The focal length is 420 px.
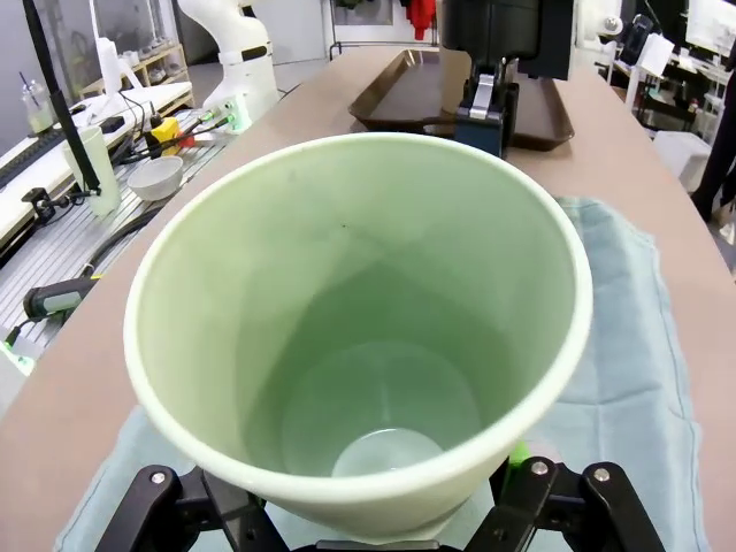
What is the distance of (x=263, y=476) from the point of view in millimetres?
63

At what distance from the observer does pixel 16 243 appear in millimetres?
645

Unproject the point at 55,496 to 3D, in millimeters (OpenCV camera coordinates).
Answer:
(-202, 135, 186)

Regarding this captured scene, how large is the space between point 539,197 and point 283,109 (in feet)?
1.873

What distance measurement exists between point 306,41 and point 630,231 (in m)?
4.324

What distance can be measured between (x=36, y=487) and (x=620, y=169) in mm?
624

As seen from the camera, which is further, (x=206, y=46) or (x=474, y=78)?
(x=206, y=46)

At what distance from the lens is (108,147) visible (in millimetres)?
835

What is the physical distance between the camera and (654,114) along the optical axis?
88.69 inches

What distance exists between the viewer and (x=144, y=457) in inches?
8.24

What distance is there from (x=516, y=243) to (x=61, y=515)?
0.287 m

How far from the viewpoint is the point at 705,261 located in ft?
0.989

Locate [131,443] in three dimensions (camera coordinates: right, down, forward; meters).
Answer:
(-0.149, 0.097, 0.216)

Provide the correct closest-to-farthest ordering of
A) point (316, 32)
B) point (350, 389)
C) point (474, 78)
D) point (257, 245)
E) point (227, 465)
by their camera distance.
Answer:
1. point (227, 465)
2. point (257, 245)
3. point (350, 389)
4. point (474, 78)
5. point (316, 32)

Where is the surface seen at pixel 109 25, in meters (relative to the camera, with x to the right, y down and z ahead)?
(-2.156, -2.129, 2.456)

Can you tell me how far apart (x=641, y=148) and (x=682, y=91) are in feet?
8.672

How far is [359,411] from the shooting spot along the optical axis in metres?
0.183

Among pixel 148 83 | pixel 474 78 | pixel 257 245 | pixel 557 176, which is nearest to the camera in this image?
pixel 257 245

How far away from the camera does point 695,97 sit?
2.038 metres

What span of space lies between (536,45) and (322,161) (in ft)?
0.566

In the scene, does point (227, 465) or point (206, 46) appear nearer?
point (227, 465)

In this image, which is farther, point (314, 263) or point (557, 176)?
point (557, 176)

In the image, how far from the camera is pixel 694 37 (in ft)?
5.893
